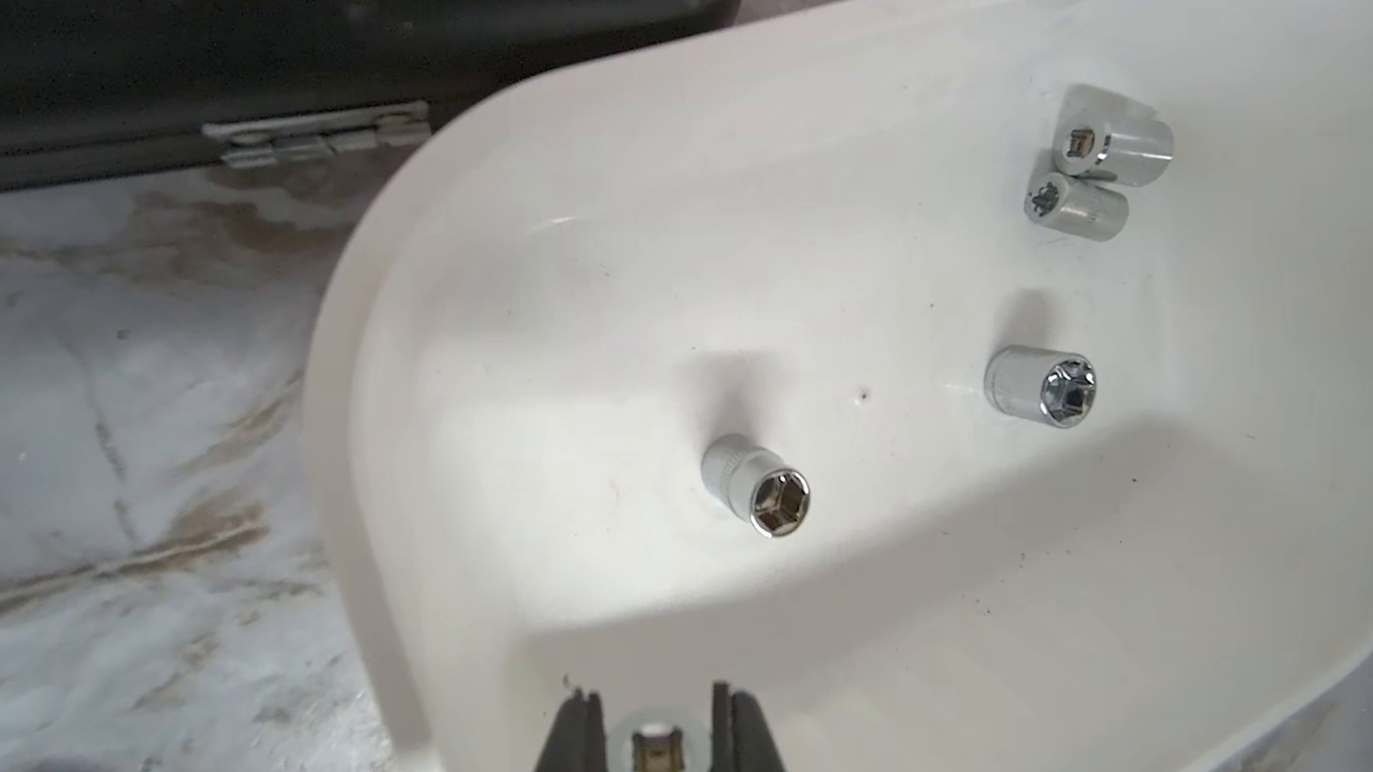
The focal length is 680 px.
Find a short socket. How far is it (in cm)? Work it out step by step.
Location: (1111, 135)
Edges: (1058, 126), (1173, 149)
Apparent span = √((1173 - 1058)² + (149 - 126)²) = 117 px
Physical span ≈ 3.1 cm
Distance from the camera = focal length · physical span / apparent span = 680 · 3.1 / 117 = 18.0 cm
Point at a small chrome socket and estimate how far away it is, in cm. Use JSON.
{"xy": [1037, 383], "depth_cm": 18.2}
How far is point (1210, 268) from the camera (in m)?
0.202
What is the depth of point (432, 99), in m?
0.107
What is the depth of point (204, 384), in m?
0.143
